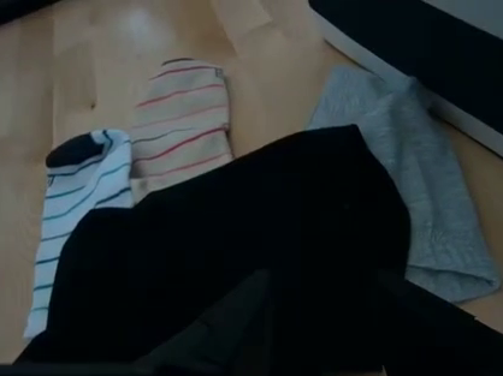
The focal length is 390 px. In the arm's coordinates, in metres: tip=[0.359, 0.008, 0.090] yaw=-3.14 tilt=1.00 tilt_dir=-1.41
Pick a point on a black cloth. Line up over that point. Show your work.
Black cloth: pixel (246, 228)
Where the gripper would land: (345, 353)
Gap right in the picture: about -0.041 m
Gap up in the picture: about 0.058 m
Picture right, in the arm's axes = (cos(yaw), sin(yaw)) = (cos(-3.14), sin(-3.14)) = (-1.000, -0.002)
Picture up, in the arm's axes = (-sin(yaw), cos(yaw)) = (0.002, -1.000)
Move = gap right * picture right + gap up * picture up = -0.041 * (-1.000, -0.002) + 0.058 * (0.002, -1.000) = (0.041, -0.058) m
New position = tip + move = (0.359, 0.008) + (0.041, -0.058) = (0.400, -0.050) m
Distance to move = sqrt(0.041^2 + (-0.058)^2) = 0.071 m
Lined up before moving (within 0.02 m)? 0.071 >= 0.02, so no
